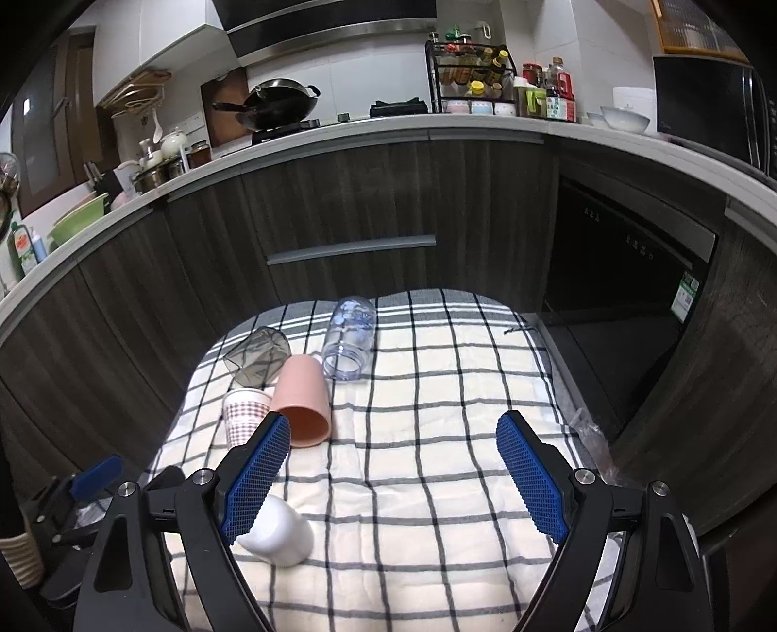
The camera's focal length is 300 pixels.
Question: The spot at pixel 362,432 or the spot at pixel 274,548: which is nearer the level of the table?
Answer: The spot at pixel 362,432

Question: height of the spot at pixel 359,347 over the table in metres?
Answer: Approximately 0.049 m

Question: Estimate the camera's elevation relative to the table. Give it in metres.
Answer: Approximately 0.304 m

